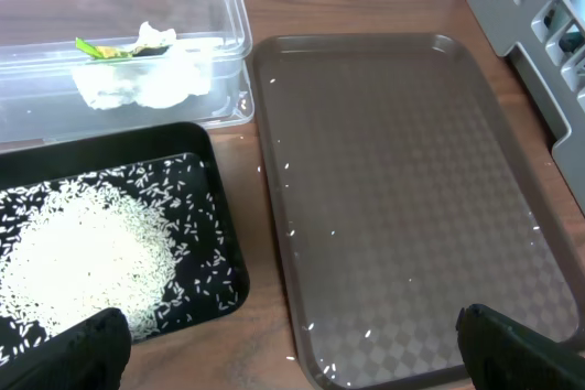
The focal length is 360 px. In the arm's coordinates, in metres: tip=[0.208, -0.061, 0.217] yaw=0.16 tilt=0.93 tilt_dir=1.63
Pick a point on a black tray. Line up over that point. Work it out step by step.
Black tray: pixel (176, 142)
Spot straight below the gripper: (251, 362)
Error right in the image ≈ -0.087 m
Error up in the image ≈ 0.199 m
Image right, in the arm's axes = (cos(yaw), sin(yaw)) = (cos(0.16), sin(0.16)) = (0.987, 0.159)
Image up, in the arm's axes = (-sin(yaw), cos(yaw)) = (-0.159, 0.987)
Move = error right × image right + error up × image up = -0.087 × (0.987, 0.159) + 0.199 × (-0.159, 0.987) = (-0.118, 0.183) m
Goal = tip + move = (0.208, -0.061) + (-0.118, 0.183) = (0.090, 0.122) m
Distance to move = √((-0.118)² + 0.183²) = 0.218 m
Lined up before the move (within 0.02 m)? 0.218 ≥ 0.02, so no
